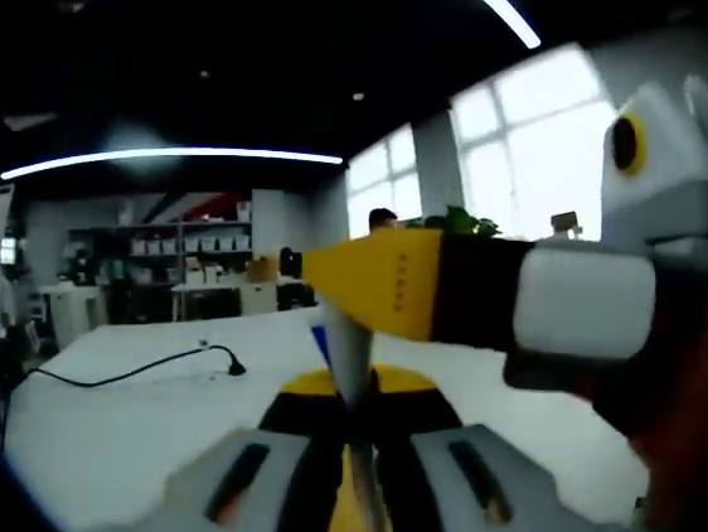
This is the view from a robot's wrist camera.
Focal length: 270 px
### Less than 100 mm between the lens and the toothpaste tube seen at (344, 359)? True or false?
True.

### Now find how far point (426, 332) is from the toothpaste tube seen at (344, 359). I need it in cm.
3.9 cm.

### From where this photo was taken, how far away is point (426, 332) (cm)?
5.5 cm.

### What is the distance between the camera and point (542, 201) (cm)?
183.3 cm.

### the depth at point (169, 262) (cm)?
396.5 cm.

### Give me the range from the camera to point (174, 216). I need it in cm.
407.6 cm.

